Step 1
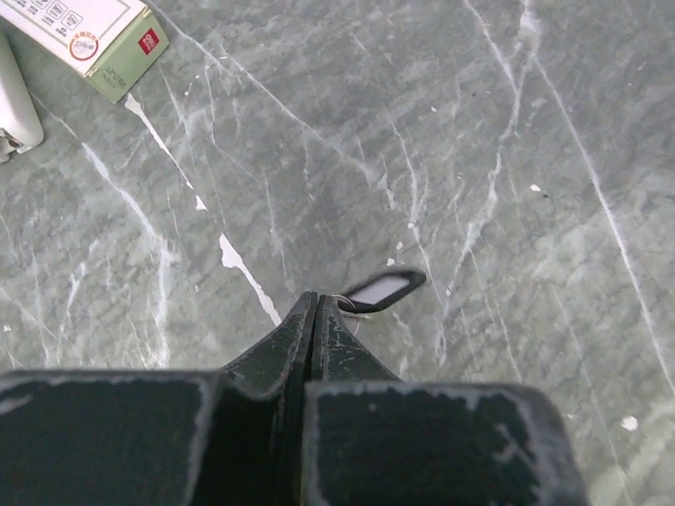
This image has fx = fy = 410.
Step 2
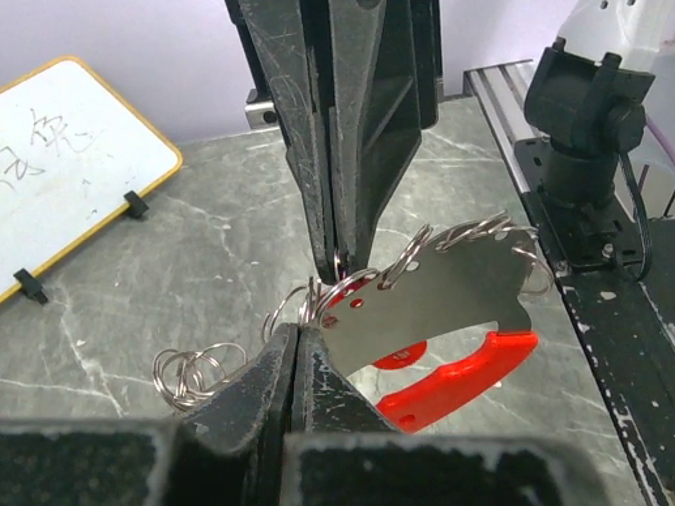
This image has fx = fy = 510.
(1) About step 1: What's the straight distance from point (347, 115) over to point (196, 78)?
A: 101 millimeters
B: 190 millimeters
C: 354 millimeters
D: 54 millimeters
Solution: A
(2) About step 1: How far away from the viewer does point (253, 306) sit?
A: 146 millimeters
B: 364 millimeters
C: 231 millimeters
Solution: C
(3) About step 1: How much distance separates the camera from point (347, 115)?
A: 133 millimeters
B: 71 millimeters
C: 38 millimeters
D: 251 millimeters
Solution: D
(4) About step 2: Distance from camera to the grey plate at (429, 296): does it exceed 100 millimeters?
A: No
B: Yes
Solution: B
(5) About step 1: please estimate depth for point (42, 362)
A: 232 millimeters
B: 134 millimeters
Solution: A
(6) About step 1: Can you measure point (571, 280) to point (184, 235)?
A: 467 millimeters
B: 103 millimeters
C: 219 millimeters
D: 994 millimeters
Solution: C
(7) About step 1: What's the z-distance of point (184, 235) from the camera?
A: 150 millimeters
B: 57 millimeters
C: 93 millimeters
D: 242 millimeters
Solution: D
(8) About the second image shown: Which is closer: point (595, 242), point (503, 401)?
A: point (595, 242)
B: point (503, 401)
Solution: B
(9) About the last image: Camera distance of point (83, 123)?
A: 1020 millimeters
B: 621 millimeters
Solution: B
